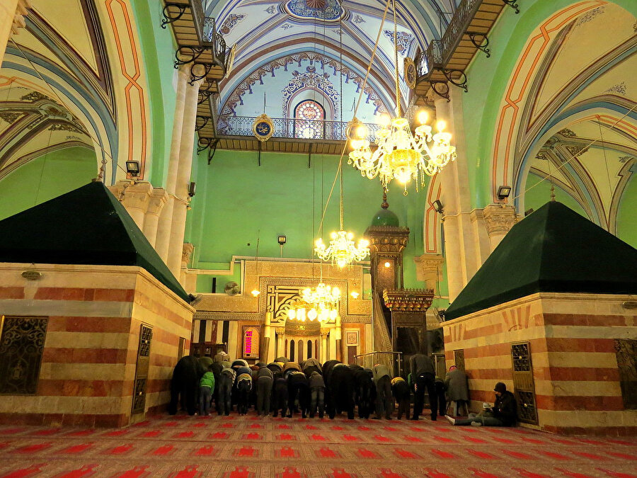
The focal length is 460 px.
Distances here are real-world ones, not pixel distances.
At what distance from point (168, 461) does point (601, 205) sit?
14.8m

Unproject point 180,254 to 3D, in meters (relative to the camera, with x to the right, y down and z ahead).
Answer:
(-2.84, 0.32, 9.49)

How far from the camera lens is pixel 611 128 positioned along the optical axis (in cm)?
1180

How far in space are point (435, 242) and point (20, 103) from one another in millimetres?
11973

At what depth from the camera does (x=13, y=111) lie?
1166 centimetres

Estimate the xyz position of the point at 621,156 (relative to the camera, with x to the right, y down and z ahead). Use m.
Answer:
(8.67, -2.35, 13.13)

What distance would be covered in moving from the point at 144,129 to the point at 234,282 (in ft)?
19.9

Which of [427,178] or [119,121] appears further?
[427,178]

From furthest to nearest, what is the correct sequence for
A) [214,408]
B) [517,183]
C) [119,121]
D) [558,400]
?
[517,183] → [119,121] → [214,408] → [558,400]

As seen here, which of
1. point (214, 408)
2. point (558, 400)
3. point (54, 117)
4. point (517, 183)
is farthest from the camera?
point (54, 117)

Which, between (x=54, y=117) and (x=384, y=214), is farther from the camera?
(x=384, y=214)

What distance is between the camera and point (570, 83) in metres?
9.46

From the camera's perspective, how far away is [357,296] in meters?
13.6

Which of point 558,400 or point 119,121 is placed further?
point 119,121

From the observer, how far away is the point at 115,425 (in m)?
4.17

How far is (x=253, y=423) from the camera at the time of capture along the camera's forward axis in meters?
5.12

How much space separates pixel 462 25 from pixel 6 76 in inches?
371

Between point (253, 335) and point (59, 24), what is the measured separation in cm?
857

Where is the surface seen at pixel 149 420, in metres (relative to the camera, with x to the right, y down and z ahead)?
(-1.80, 1.94, 4.91)

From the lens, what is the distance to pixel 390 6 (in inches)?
478

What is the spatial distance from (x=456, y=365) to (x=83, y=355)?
15.8ft

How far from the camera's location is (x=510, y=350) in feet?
16.7

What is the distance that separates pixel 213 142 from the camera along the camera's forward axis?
46.5 ft
